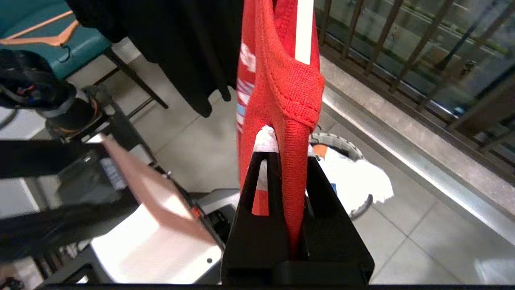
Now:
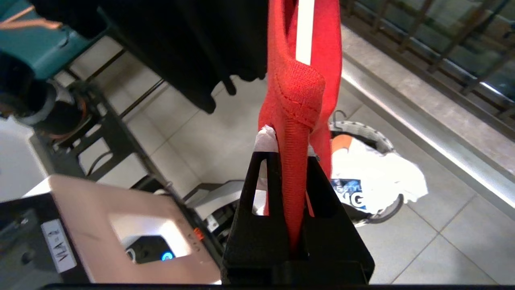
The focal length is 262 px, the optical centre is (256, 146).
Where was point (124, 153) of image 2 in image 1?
[131, 144]
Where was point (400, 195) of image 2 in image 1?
[370, 195]
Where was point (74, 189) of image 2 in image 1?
[114, 146]
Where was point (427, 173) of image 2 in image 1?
[394, 182]
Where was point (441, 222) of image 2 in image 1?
[409, 227]
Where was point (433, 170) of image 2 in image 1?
[399, 180]
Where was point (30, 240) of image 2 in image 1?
[94, 168]
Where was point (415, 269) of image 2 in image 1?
[388, 270]
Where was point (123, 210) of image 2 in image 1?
[144, 172]
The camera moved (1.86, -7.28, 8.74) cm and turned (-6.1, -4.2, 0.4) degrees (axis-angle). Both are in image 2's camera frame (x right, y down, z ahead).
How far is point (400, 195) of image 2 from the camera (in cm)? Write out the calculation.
Match in image 1: (370, 195)
Lens distortion: small
Without the rotation = (370, 195) rotated by (6.1, 4.2, -0.4) degrees = (392, 167)
Parallax in y = 167 - 195 = -28 px
Pixels from centre = 167 - 146 = 21 px
Depth = (focal length · move down - pixels from centre · move ahead) / parallax = (262 · (-7.28) - 21 · 8.74) / (-28) = (-1907.36 - 183.54) / (-28) = -2090.9 / (-28) = 74.7 cm
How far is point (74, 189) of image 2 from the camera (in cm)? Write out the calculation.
Match in image 1: (114, 146)
Lens distortion: small
Without the rotation = (114, 146) rotated by (6.1, 4.2, -0.4) degrees = (137, 119)
Parallax in y = 119 - 189 = -70 px
Pixels from centre = 119 - 146 = -27 px
Depth = (focal length · move down - pixels from centre · move ahead) / parallax = (262 · (-7.28) - (-27) · 8.74) / (-70) = (-1907.36 - (-235.98)) / (-70) = -1671.38 / (-70) = 23.9 cm
